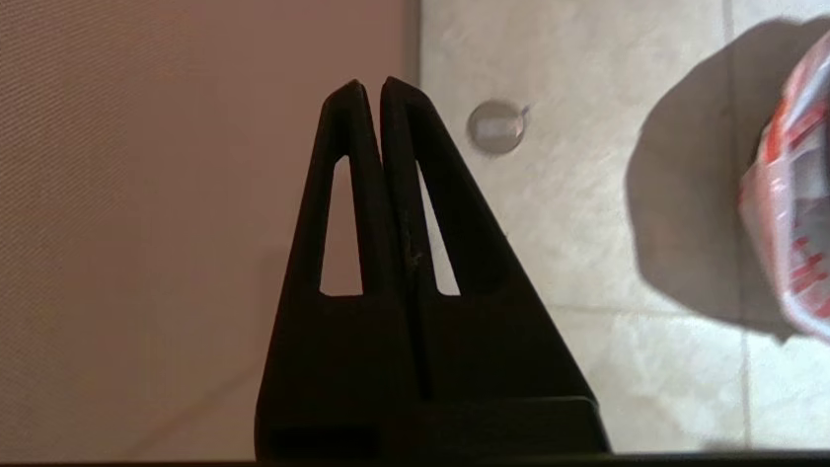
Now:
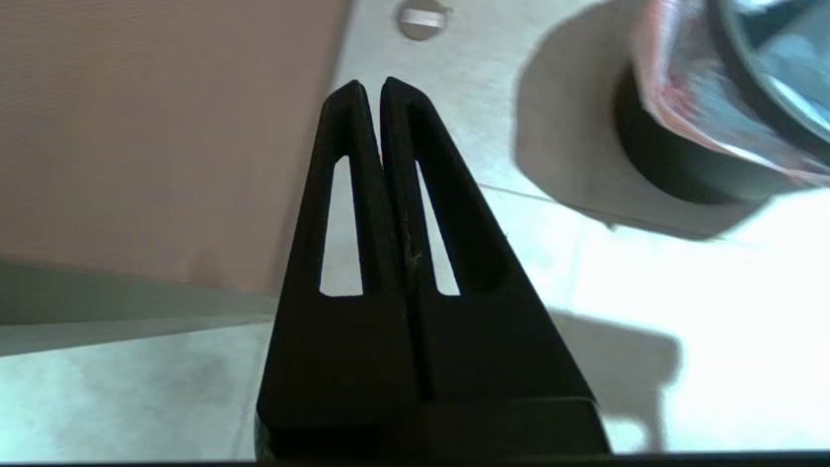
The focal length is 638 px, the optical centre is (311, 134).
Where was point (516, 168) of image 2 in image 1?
[646, 283]
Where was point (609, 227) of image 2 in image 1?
[778, 341]
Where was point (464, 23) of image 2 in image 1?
[547, 122]
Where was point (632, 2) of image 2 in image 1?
[757, 44]
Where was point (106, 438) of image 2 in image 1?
out of view
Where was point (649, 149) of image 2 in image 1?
hidden
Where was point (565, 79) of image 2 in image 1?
[684, 165]
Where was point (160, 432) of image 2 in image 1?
out of view
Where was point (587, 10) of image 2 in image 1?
[695, 70]
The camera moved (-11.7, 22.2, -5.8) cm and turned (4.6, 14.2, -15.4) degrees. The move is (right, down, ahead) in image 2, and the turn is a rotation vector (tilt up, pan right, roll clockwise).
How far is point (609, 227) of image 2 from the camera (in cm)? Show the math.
Match in image 1: (778, 341)
Lens distortion: too large to triangulate
Estimated depth ≈ 68.1 cm
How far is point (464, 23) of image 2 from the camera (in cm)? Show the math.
Match in image 1: (547, 122)
Lens distortion: small
Without the rotation = (547, 122) rotated by (-4.6, -14.2, 15.4) degrees = (370, 212)
Parallax in y = 212 - 23 = 189 px
Pixels from centre = 212 - 134 = 78 px
Depth = (focal length × move down - pixels from centre × move ahead) / parallax = (638 × 22.2 - 78 × (-5.8)) / 189 = (14163.6 - (-452.4)) / 189 = 14616 / 189 = 77.3 cm
